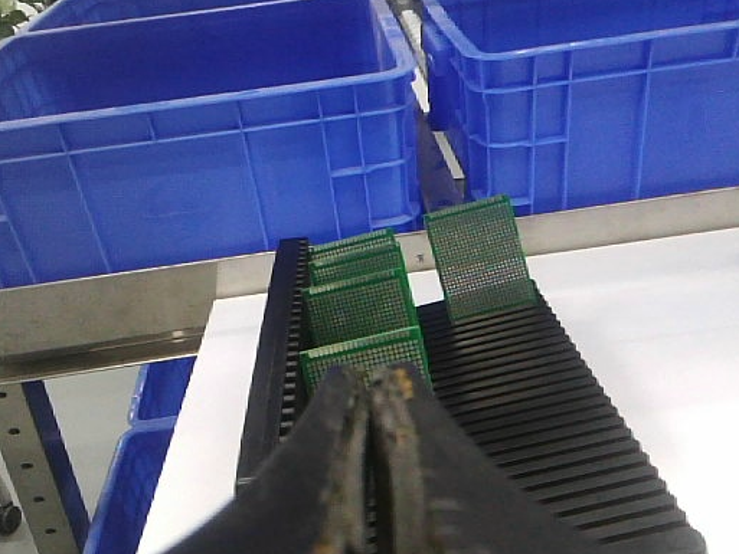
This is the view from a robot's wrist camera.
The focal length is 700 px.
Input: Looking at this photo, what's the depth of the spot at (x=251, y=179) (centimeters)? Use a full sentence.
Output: The depth of the spot at (x=251, y=179) is 58.3 cm.
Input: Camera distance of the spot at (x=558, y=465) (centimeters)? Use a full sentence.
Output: Seen from the camera, the spot at (x=558, y=465) lies at a depth of 33.6 cm.
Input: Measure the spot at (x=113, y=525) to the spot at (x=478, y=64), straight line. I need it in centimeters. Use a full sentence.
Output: The Euclidean distance from the spot at (x=113, y=525) to the spot at (x=478, y=64) measures 74.7 cm.
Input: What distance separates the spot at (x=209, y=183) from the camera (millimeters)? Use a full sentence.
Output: The spot at (x=209, y=183) is at a depth of 584 mm.
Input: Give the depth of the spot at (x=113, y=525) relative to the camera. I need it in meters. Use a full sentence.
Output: The z-distance from the camera to the spot at (x=113, y=525) is 0.931 m.
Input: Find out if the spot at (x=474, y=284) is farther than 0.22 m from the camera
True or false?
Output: True
